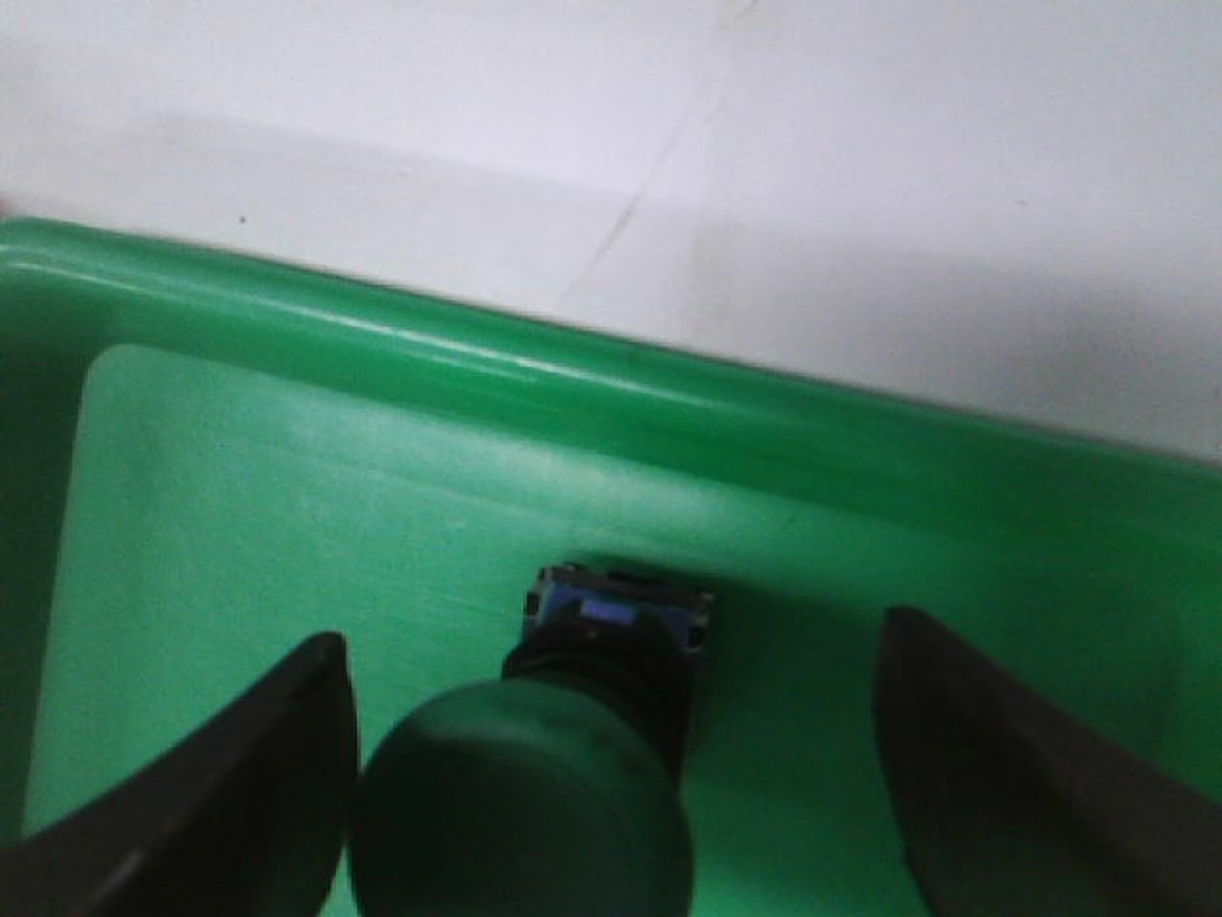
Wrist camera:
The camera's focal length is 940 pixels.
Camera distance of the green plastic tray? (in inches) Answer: About 7.5 inches
